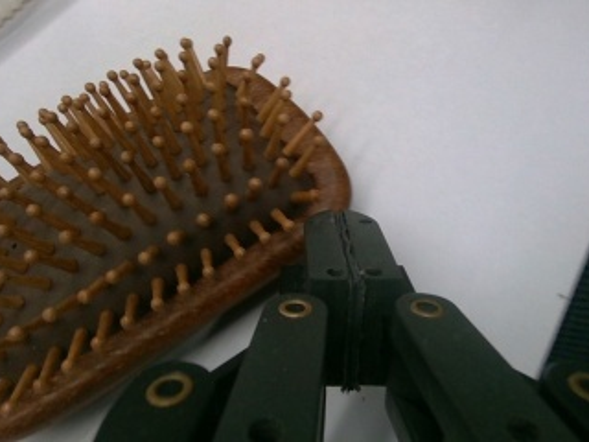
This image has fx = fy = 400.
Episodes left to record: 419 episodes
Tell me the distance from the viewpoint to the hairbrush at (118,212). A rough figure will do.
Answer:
about 106 mm
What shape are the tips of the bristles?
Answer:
The tips are small and rounded, like little balls.
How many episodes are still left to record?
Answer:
There are 419 episodes left to record.
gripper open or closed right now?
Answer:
Closed, fingertips together.
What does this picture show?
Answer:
A wooden paddle hairbrush with ball-tipped wooden bristles lies on a white surface, with a dark gripper at the bottom of the frame.
